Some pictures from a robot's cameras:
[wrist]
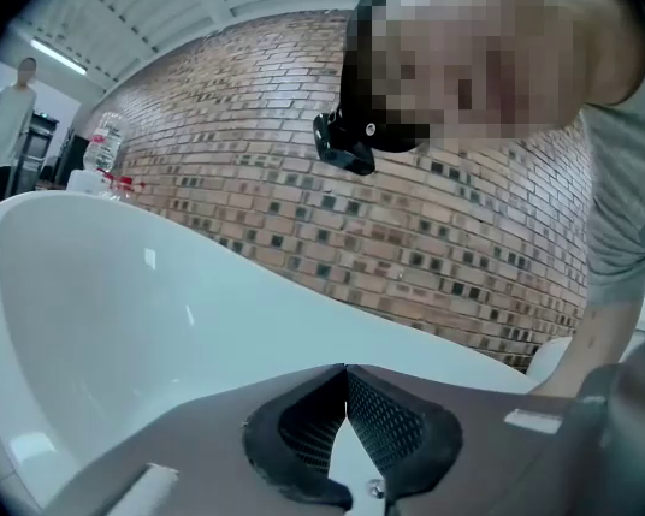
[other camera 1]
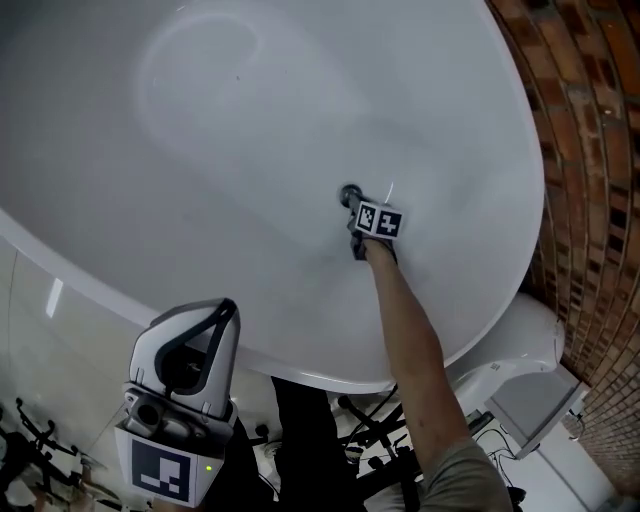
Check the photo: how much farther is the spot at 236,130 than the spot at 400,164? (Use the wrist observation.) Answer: I'd say 12.3 cm.
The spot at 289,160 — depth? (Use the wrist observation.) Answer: 65.8 cm from the camera.
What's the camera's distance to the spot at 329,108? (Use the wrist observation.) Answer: It's 63.9 cm away.
